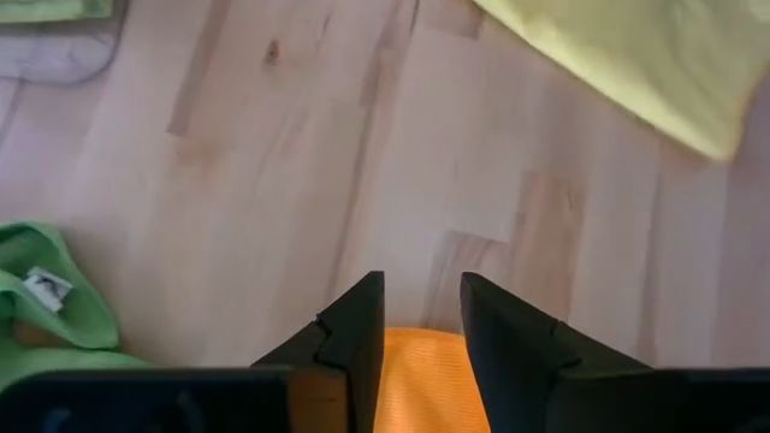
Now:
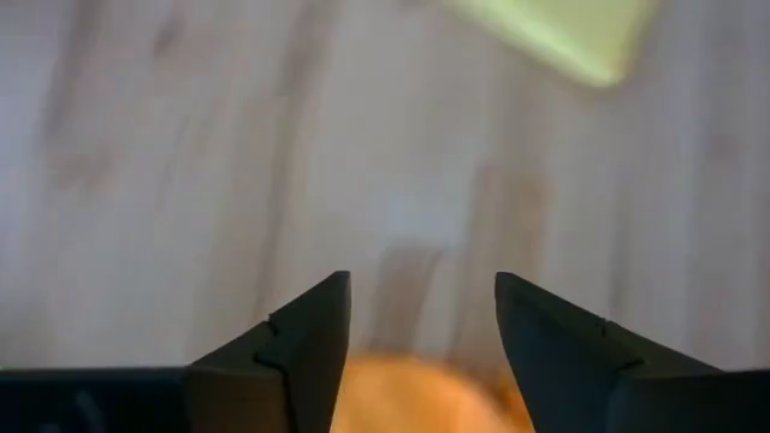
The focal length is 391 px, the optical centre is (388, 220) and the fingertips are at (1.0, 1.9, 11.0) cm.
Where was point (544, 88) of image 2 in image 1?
[586, 106]
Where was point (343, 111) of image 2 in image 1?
[412, 120]
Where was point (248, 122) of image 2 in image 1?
[332, 127]
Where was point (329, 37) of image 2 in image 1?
[405, 58]
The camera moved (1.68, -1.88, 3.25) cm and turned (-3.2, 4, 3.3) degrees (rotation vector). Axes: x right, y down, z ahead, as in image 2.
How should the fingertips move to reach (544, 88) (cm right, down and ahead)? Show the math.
In image 1: (586, 106)
Lens distortion: small, but there's too little parallax to triangulate reliably
Depth ≈ 22.0 cm
Right of the camera = (x − centre x) × depth ÷ focal length = (544 − 388) × 22.0 ÷ 391 = 8.8 cm
Down from the camera = (y − centre y) × depth ÷ focal length = (88 − 220) × 22.0 ÷ 391 = -7.4 cm
From the fingertips = (right, down, depth) − fingertips = (8.8, -7.4, 22.0) − (1.0, 1.9, 11.0) = (7.8, -9.3, 11.0) cm
Between the fingers? no
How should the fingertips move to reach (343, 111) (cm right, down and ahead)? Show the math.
In image 1: (412, 120)
Lens distortion: small
Without the rotation = (412, 120) rotated by (3.2, -4, -3.3) degrees = (378, 96)
Parallax in x = 378 − 343 = 35 px
Pixels from centre = 378 − 388 = -10 px
Depth = (focal length × move right − pixels from centre × move ahead) ÷ parallax = (391 × 1.68 − (-10) × 3.25) ÷ 35 = (656.88 − (-32.5)) ÷ 35 = 689.38 ÷ 35 = 19.7 cm
Right of the camera = (x − centre x) × depth ÷ focal length = (343 − 388) × 19.7 ÷ 391 = -2.3 cm
Down from the camera = (y − centre y) × depth ÷ focal length = (111 − 220) × 19.7 ÷ 391 = -5.5 cm
From the fingertips = (right, down, depth) − fingertips = (-2.3, -5.5, 19.7) − (1.0, 1.9, 11.0) = (-3.3, -7.4, 8.7) cm
Between the fingers? no
